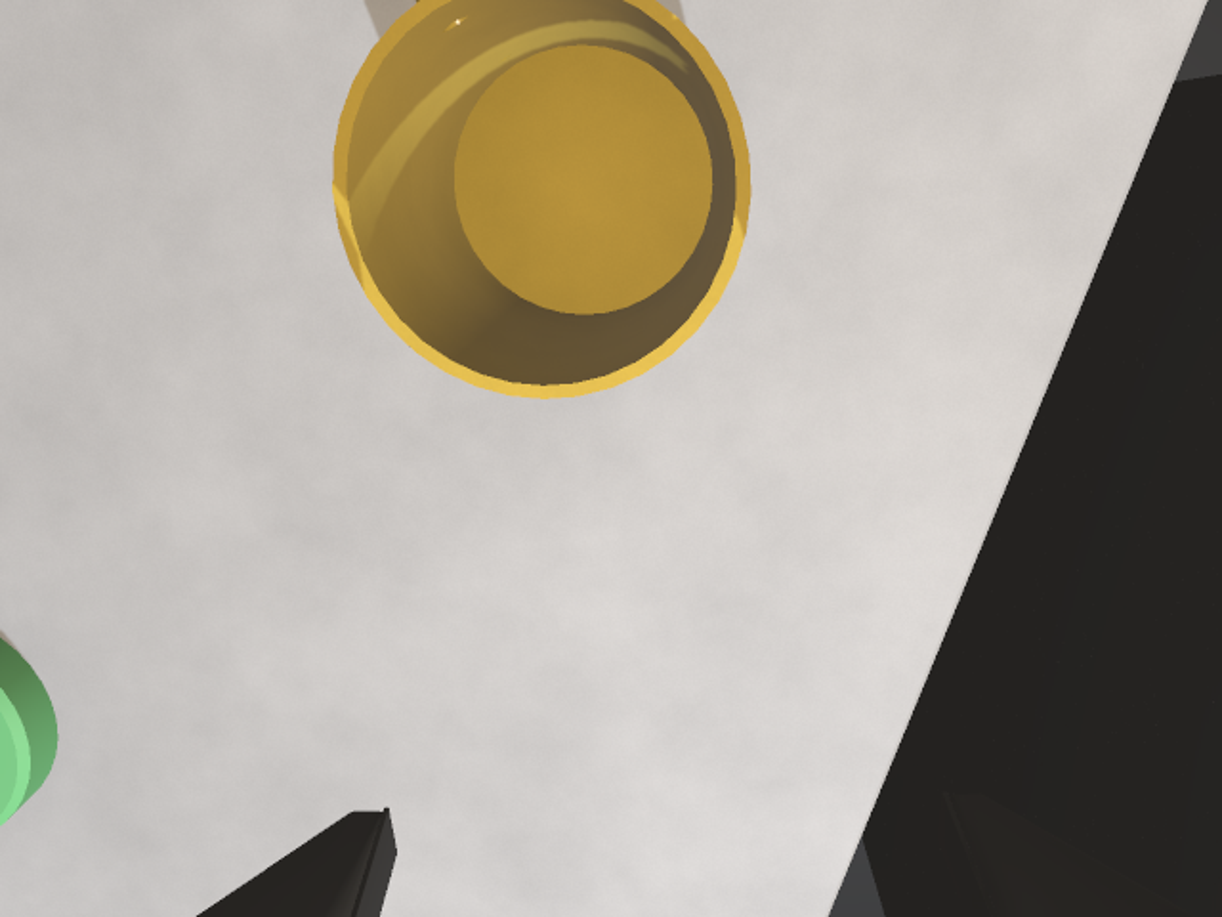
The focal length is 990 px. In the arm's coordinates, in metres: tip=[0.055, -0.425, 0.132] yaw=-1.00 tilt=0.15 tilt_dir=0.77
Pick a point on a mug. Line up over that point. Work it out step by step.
Mug: pixel (541, 188)
Where the gripper would land: (665, 447)
Gap right in the picture ≈ -0.036 m
Gap up in the picture ≈ 0.086 m
Picture right, in the arm's axes = (cos(yaw), sin(yaw)) = (cos(-1.00), sin(-1.00)) = (0.540, -0.841)
Picture up, in the arm's axes = (-sin(yaw), cos(yaw)) = (0.841, 0.540)
Move = gap right × picture right + gap up × picture up = -0.036 × (0.540, -0.841) + 0.086 × (0.841, 0.540) = (0.053, 0.077) m
Goal = tip + move = (0.055, -0.425) + (0.053, 0.077) = (0.108, -0.348) m
Length of the move = √(0.053² + 0.077²) = 0.093 m
Lined up to begin with (within 0.02 m)? 0.093 ≥ 0.02, so no
